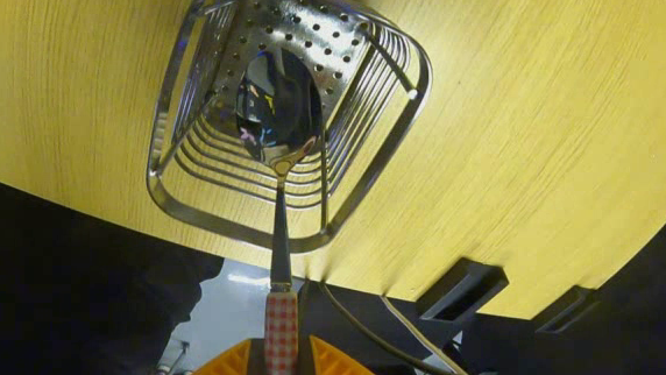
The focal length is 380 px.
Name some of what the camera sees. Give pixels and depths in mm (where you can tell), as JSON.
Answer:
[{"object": "yellow wood-grain table", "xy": [554, 87], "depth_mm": 208}, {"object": "wire cutlery holder", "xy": [335, 42]}]

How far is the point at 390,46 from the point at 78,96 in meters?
0.20

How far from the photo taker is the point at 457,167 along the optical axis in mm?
248

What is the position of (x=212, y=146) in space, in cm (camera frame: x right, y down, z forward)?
(-7.6, -3.1, 23.2)

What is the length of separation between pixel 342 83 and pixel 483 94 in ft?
0.28

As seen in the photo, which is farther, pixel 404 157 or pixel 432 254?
pixel 432 254

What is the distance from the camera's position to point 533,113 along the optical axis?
0.724ft

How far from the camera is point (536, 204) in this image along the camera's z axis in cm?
26.9

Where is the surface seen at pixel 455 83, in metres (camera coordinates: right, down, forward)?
(0.073, -0.070, 0.209)

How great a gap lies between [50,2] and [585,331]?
0.62 meters

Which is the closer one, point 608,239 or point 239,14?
point 239,14

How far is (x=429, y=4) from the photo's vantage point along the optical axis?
0.18 m

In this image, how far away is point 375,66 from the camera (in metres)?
0.21

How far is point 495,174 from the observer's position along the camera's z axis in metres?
0.25

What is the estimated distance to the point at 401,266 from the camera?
1.012 feet

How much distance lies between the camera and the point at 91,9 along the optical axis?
0.555 feet

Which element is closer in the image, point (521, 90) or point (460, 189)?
point (521, 90)

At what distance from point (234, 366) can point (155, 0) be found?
0.685 ft
